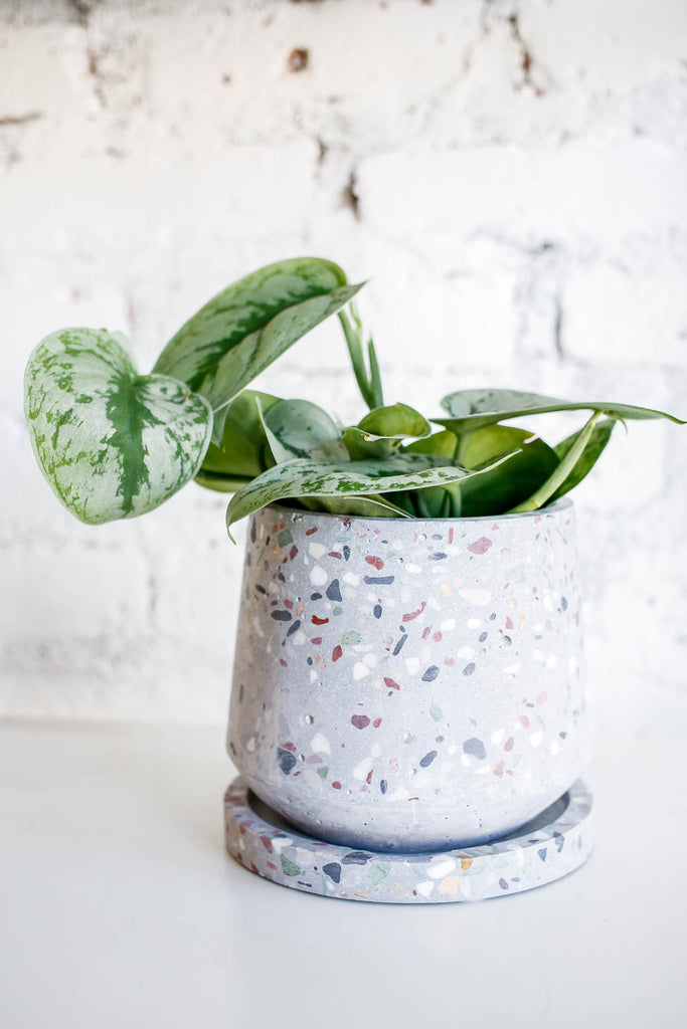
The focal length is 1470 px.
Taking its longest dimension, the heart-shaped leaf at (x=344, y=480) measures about 9cm.
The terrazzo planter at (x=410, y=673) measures 12cm across.
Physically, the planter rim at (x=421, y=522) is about 12cm in length.
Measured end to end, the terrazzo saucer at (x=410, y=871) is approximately 13cm.
